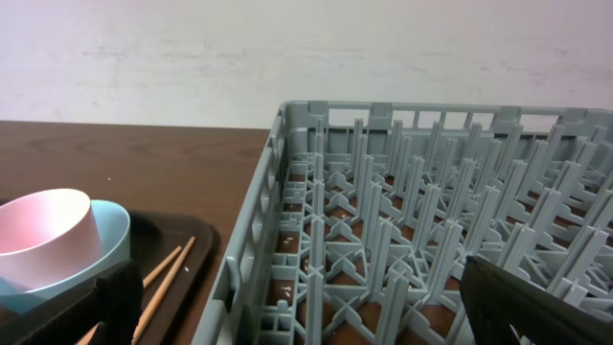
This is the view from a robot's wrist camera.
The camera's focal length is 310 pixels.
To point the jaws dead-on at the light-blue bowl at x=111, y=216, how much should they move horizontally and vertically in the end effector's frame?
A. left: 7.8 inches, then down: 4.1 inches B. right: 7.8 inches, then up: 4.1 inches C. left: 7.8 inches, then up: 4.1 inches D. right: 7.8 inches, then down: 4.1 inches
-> A
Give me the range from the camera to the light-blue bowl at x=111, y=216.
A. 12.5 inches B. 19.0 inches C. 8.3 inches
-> A
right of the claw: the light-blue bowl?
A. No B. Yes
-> A
